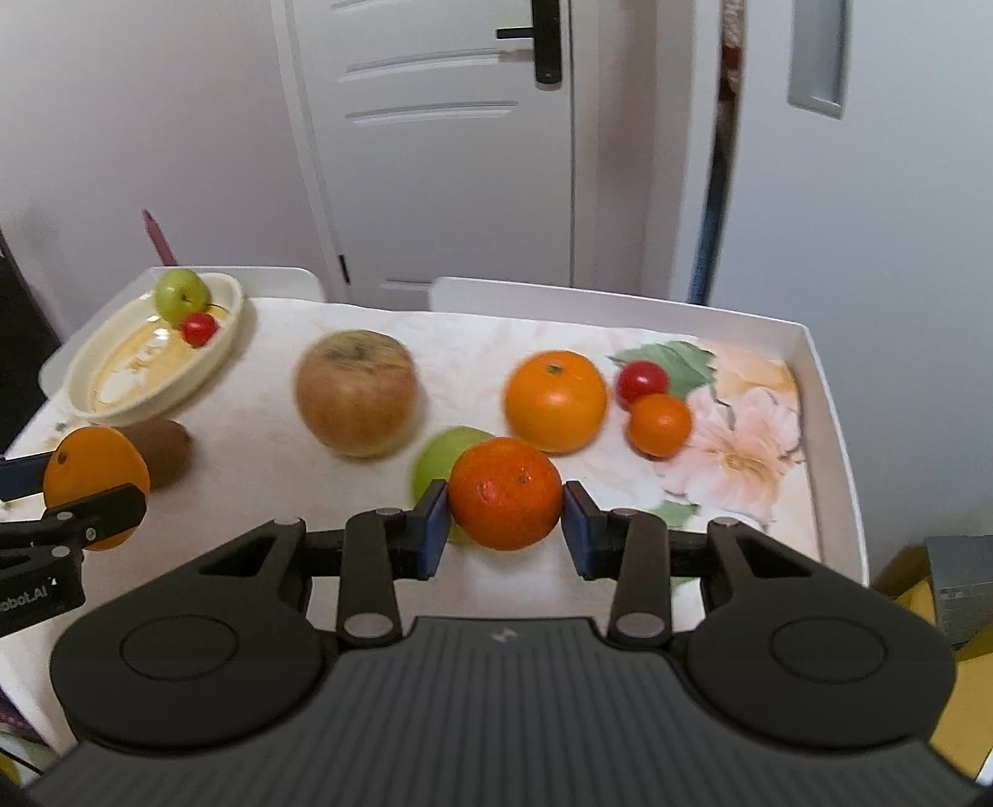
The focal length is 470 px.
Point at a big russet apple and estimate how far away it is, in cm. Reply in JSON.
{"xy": [355, 393], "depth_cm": 22.3}
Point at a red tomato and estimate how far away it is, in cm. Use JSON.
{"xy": [642, 382], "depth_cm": 26.4}
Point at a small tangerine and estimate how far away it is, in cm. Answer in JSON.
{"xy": [503, 493], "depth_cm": 12.9}
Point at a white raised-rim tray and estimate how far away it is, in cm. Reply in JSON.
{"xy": [819, 414], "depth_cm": 22.8}
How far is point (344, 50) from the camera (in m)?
0.977
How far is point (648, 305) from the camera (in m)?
0.301
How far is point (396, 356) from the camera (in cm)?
24.7
